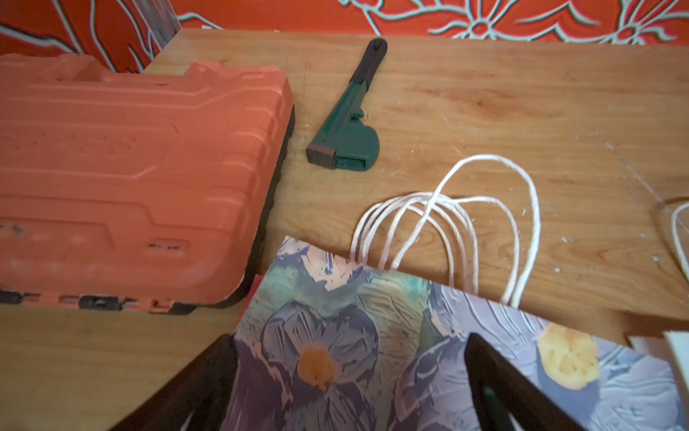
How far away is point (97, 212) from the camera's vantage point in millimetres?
136

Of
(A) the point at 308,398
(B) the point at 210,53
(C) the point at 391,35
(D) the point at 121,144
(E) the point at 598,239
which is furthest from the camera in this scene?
(C) the point at 391,35

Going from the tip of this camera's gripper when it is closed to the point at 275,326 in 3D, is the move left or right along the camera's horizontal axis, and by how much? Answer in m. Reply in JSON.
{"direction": "left", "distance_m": 0.039}

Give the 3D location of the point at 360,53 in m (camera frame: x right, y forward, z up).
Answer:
(0.017, 0.349, 0.210)

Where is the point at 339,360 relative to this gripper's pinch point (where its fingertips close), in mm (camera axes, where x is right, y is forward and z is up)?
(-4, 21, -18)

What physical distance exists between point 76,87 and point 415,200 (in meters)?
0.30

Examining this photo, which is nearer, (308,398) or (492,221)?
(308,398)

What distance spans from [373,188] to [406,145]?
64 mm

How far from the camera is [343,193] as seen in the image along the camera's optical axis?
210 mm

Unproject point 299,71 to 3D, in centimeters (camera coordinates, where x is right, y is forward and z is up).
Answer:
(-6.6, 32.3, 17.1)

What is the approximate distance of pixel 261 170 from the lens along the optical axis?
16.7cm

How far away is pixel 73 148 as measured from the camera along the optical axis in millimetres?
162

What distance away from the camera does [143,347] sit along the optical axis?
0.14 metres

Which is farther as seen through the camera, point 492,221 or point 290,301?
point 492,221

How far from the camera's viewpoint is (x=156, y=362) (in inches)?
5.56

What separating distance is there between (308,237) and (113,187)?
0.12 metres

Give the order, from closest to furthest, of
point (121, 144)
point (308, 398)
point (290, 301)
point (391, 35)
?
point (308, 398) → point (290, 301) → point (121, 144) → point (391, 35)

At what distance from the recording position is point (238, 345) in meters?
0.12

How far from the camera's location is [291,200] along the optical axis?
0.675 feet

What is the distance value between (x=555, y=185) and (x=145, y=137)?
1.100 ft

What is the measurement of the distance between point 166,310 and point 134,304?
1.6cm

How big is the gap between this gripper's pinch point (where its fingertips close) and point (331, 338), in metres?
0.03

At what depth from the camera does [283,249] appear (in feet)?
0.49

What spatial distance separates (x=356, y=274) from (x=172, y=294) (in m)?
0.10

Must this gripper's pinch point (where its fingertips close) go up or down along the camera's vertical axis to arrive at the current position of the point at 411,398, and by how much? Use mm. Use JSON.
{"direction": "down", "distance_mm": 30}

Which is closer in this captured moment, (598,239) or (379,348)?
(379,348)

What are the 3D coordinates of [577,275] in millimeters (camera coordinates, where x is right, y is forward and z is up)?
(165, 174, -45)
